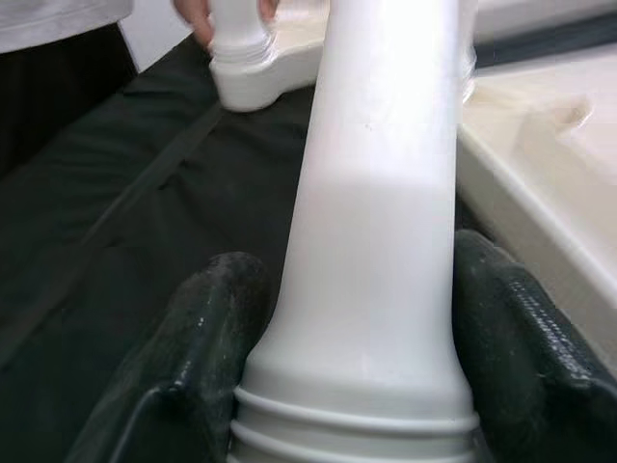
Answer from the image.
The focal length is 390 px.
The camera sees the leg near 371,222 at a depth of 2.9 in.
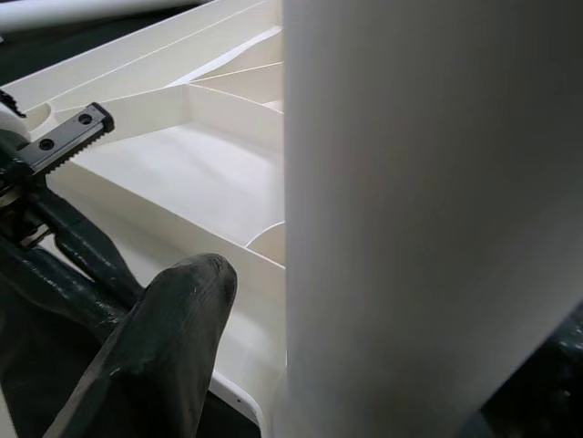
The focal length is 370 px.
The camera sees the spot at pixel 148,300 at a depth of 2.8 in.
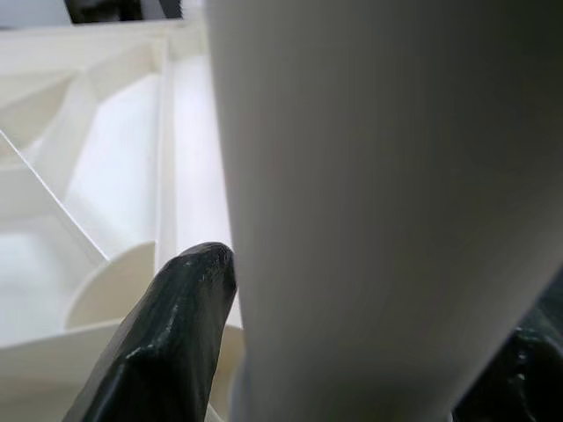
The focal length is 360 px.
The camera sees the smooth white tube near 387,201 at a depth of 2.0 in.
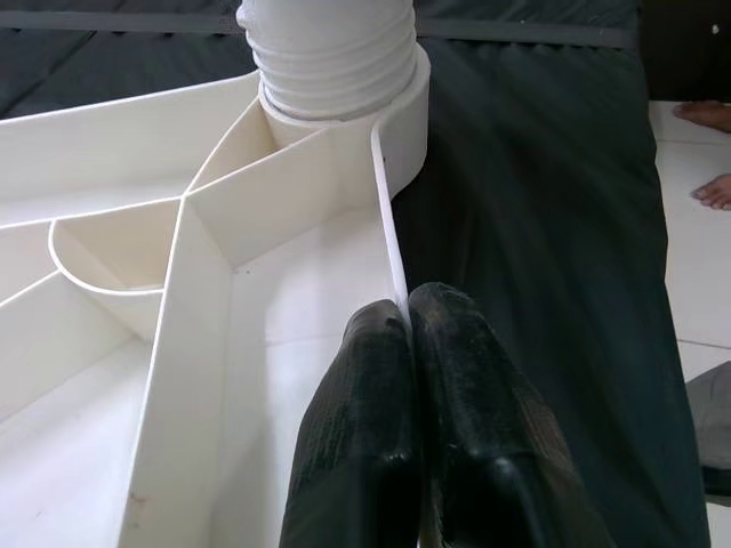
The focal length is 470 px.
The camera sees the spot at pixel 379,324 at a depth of 2.8 in.
